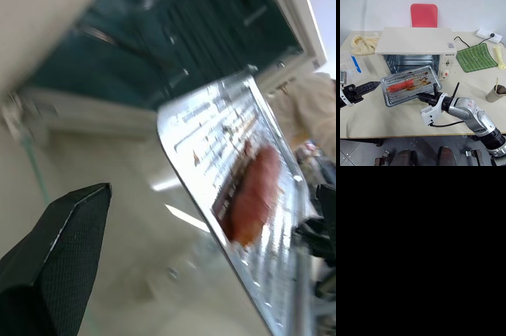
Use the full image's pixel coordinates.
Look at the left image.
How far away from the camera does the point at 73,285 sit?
7.2 centimetres

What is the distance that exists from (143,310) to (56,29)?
0.532 ft

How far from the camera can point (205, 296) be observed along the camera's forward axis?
0.23 metres

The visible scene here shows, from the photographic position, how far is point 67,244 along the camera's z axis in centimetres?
7.0

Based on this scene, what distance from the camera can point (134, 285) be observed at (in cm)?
19.1

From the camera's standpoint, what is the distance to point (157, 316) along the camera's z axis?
19.3 centimetres

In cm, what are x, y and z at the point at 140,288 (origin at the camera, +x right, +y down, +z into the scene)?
(-1.7, 7.6, 19.3)

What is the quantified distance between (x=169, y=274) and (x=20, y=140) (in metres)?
0.13

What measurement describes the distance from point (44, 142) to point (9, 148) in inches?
0.83

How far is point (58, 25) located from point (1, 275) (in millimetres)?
123

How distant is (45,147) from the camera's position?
0.19m

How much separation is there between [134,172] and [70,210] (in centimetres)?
16.6

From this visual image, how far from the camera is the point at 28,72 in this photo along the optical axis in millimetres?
170

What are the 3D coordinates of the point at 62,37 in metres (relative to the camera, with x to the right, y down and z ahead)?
(-0.052, -0.065, 0.153)

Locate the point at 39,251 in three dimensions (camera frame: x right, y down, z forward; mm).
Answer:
(-26, 17, 64)

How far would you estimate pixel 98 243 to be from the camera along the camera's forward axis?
0.298 ft

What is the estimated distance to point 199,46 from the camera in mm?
401
